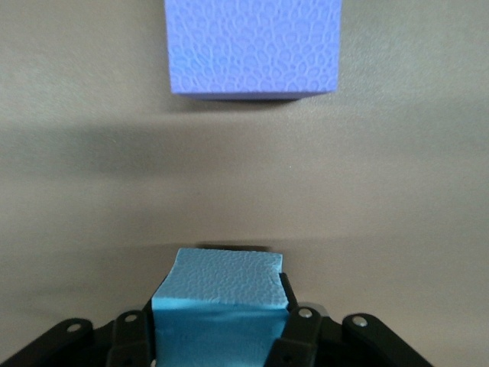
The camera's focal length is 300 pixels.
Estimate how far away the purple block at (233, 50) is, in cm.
10.1
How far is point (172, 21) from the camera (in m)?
0.096
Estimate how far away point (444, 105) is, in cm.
16.1
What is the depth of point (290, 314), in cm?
11.8
